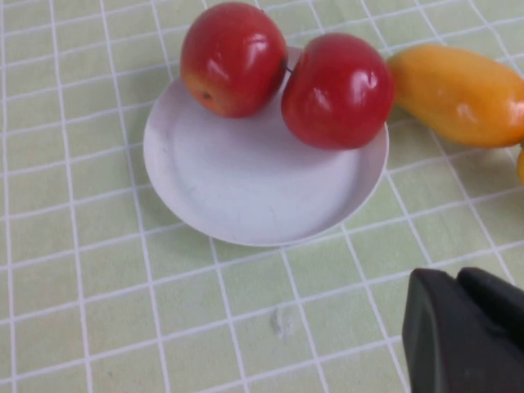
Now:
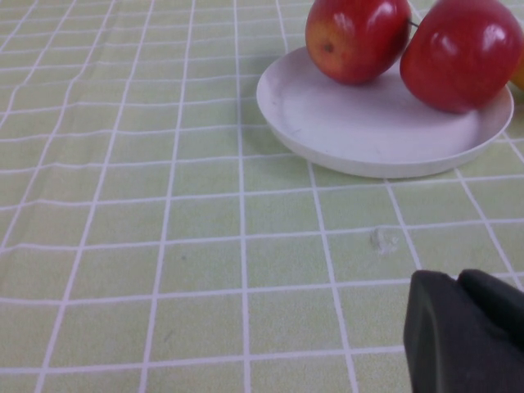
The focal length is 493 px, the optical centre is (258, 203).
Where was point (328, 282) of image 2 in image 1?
[240, 378]
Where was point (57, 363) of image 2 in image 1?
out of view
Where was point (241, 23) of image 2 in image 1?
[110, 13]
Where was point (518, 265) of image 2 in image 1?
[392, 330]
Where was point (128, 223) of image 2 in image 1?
[49, 341]
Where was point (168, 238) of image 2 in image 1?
[91, 353]
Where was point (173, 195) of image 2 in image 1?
[85, 296]
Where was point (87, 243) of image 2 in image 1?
[18, 372]
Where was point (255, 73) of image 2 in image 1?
[137, 101]
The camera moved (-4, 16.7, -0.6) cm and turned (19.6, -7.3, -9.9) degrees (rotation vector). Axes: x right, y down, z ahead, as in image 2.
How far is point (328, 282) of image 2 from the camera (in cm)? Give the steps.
Same point in image 1: (240, 378)
Lens distortion: small
Without the rotation = (240, 378) rotated by (-19.6, 7.3, 9.9) degrees = (253, 602)
Parallax in y = 602 - 282 = 320 px
Pixels from centre = 602 - 203 = 399 px
Depth = (focal length × move down - pixels from centre × move ahead) / parallax = (493 × 16.7 - 399 × (-0.6)) / 320 = (8233.1 - (-239.4)) / 320 = 8472.5 / 320 = 26.5 cm
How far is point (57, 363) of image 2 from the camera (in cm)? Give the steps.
Same point in image 1: out of view, so can't triangulate
Estimated depth ≈ 24.0 cm
